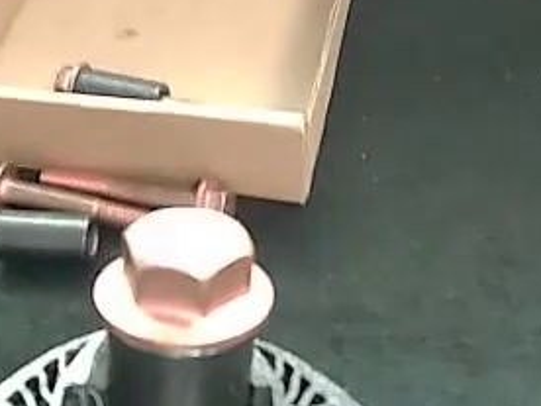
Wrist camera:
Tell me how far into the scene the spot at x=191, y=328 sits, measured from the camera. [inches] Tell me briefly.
4.4 in from the camera.
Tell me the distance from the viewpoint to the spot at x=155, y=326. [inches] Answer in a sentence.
The camera is 4.4 in from the spot at x=155, y=326.
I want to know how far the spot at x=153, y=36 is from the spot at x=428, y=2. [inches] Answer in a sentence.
My estimate is 4.8 in.
